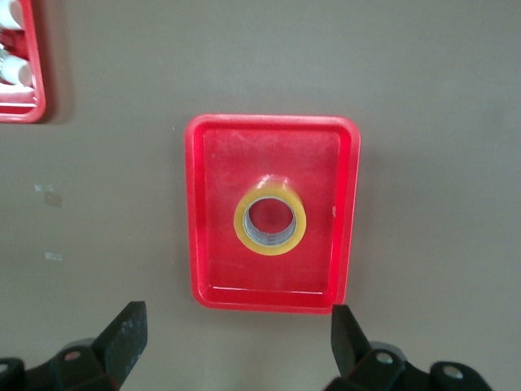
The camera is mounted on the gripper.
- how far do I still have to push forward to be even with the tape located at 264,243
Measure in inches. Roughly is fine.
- Roughly 13 inches.
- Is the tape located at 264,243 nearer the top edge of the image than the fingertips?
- Yes.
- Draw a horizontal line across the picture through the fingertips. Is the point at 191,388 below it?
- Yes.
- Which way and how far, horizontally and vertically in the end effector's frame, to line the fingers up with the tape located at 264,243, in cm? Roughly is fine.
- Right 2 centimetres and down 5 centimetres.
